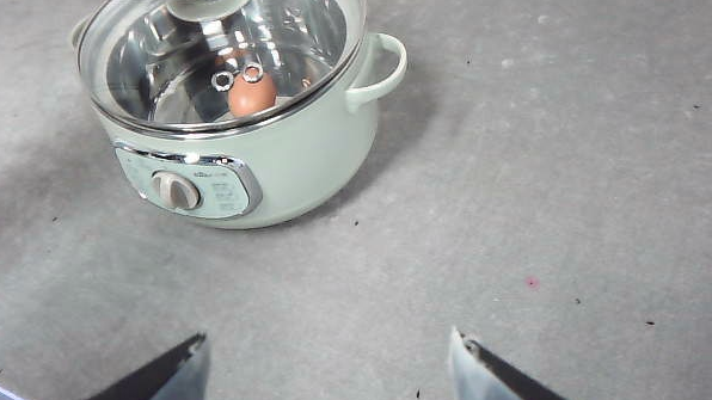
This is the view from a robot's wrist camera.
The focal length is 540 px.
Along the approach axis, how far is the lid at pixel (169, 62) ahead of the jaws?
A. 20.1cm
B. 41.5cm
B. 41.5cm
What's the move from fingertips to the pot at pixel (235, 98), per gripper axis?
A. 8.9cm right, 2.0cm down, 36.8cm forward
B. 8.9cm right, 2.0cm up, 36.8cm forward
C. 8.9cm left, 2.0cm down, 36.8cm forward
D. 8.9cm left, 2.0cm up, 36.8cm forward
D. 8.9cm left, 2.0cm up, 36.8cm forward
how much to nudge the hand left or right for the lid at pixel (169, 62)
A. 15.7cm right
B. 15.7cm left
B. 15.7cm left
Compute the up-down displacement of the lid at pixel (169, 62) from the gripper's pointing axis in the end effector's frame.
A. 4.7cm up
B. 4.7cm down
A. 4.7cm up
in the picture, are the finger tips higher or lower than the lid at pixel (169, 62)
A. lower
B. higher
A. lower
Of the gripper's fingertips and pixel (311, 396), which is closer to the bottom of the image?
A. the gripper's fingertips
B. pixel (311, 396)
B. pixel (311, 396)
